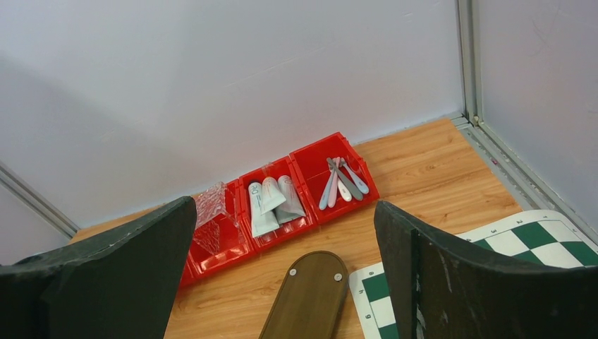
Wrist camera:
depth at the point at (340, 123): 73.4 cm
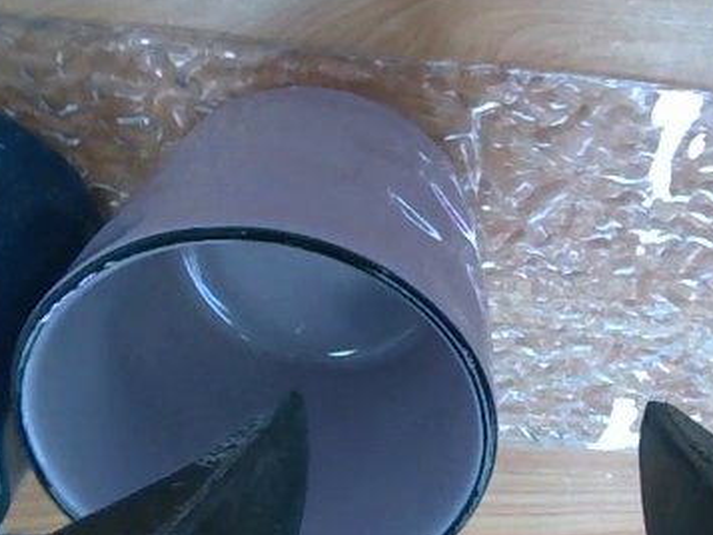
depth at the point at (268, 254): 24.0 cm
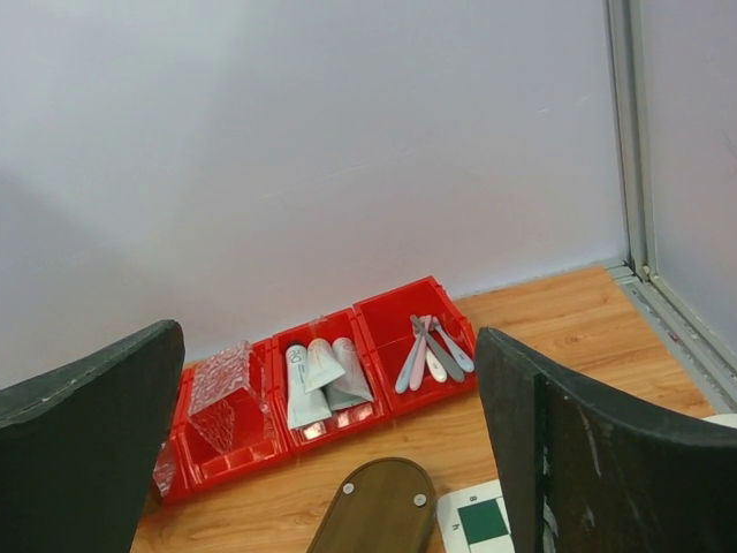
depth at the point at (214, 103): 67.7 cm
